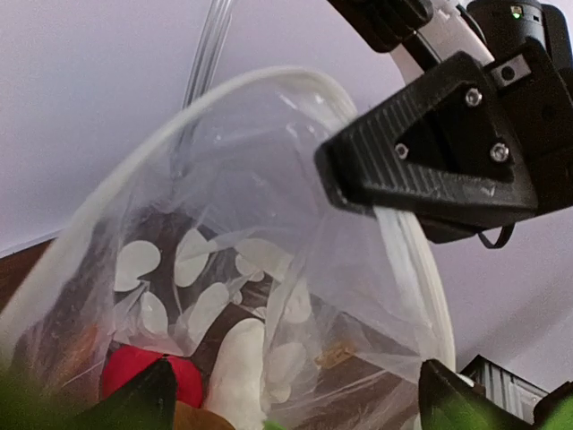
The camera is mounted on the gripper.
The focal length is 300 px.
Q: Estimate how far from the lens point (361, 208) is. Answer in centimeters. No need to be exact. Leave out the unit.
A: 7
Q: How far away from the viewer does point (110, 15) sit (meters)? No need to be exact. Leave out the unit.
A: 0.32
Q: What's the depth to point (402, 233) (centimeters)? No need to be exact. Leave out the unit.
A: 7
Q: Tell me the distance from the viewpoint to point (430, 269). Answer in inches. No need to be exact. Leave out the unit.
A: 3
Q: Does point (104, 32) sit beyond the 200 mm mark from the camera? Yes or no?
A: Yes
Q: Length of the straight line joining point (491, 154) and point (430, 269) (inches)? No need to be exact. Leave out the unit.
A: 2
